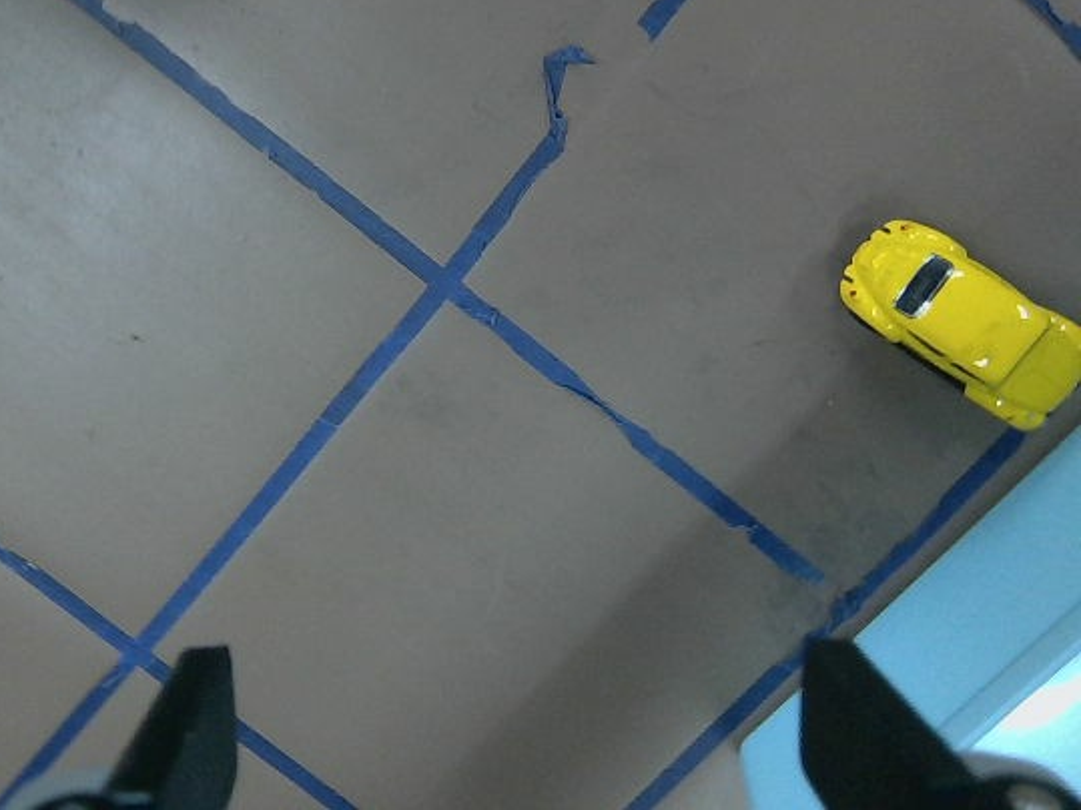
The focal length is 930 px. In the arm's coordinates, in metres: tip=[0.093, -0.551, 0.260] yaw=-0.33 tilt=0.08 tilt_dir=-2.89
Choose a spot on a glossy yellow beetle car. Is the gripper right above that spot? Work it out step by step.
Glossy yellow beetle car: at (909, 283)
Going straight down, the gripper lands at: (508, 379)
Offset right in the picture ≈ 0.159 m
Offset up in the picture ≈ 0.044 m
Picture right, in the arm's axes = (cos(yaw), sin(yaw)) = (cos(-0.33), sin(-0.33)) = (0.946, -0.324)
Picture up, in the arm's axes = (-sin(yaw), cos(yaw)) = (0.324, 0.946)
Move = offset right * picture right + offset up * picture up = 0.159 * (0.946, -0.324) + 0.044 * (0.324, 0.946) = (0.165, -0.010) m
Target = tip + move = (0.093, -0.551) + (0.165, -0.010) = (0.258, -0.561) m
Length of the move = sqrt(0.165^2 + (-0.010)^2) = 0.165 m
Lined up (within 0.02 m)? 0.165 >= 0.02, so no
